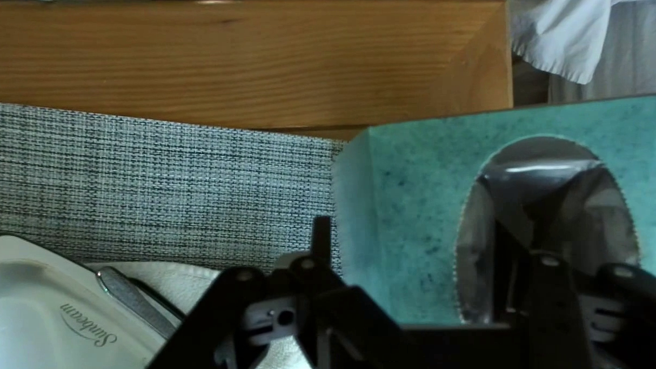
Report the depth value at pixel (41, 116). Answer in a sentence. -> I'd say 24.4 cm.
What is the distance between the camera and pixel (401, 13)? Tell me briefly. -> About 25.1 cm.
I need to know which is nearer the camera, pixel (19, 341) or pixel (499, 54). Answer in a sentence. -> It looks like pixel (19, 341) is nearer.
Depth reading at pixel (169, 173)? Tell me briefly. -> 25.4 cm from the camera.
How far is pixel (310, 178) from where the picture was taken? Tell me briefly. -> Approximately 25.8 cm.
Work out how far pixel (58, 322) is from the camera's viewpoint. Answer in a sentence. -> I'd estimate 19.4 cm.
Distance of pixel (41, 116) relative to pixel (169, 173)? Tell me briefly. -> 8.2 cm
